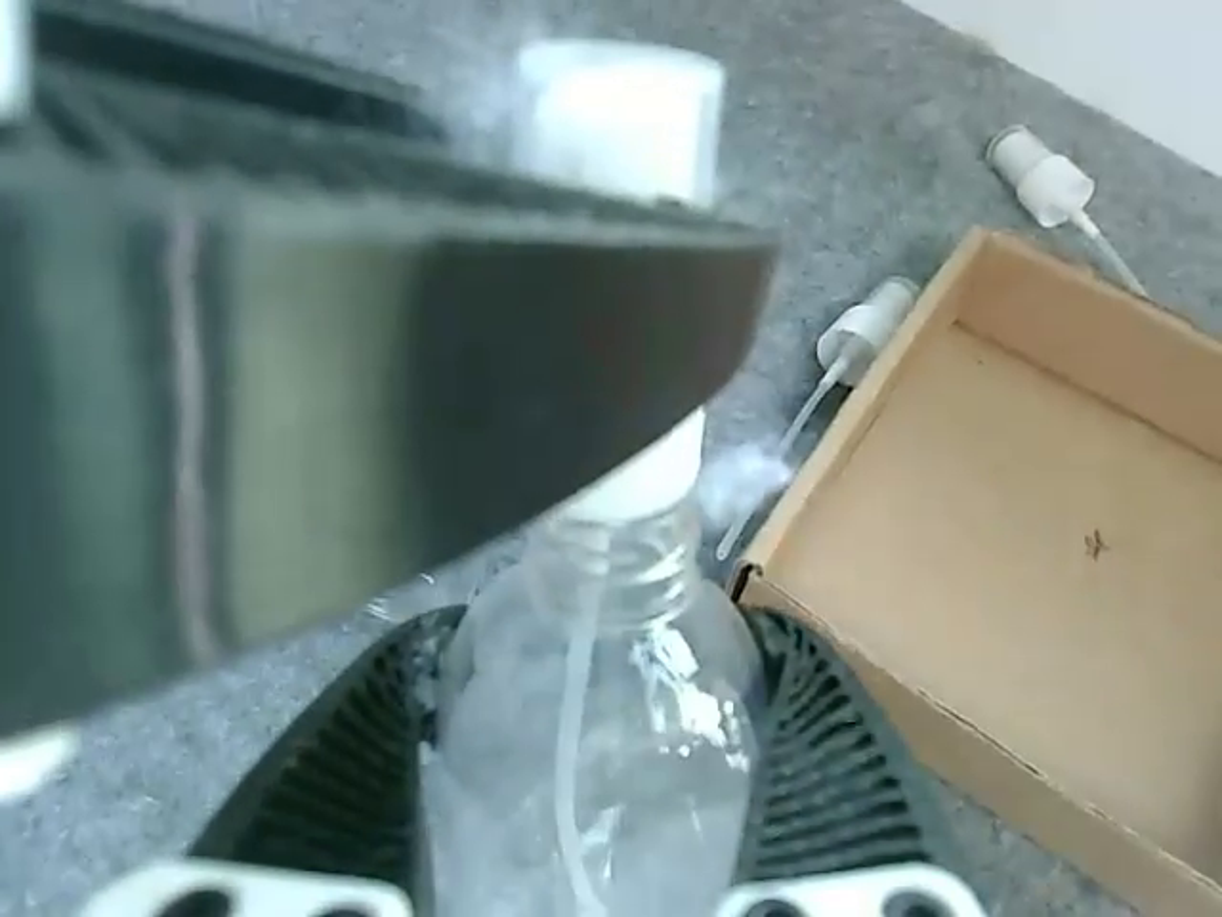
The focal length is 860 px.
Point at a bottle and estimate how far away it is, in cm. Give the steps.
Pixel: (604, 686)
Edge pixels: (443, 666), (758, 666)
Size in the image = 758 - 443 = 315 px
Physical size ≈ 3.9 cm
Depth = focal length × physical size / size in the image = 860 × 3.9 / 315 = 10.6 cm
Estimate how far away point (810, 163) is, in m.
0.362
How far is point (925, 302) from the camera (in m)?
0.274
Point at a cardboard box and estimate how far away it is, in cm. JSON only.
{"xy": [999, 526], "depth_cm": 27.3}
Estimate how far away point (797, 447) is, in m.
0.288
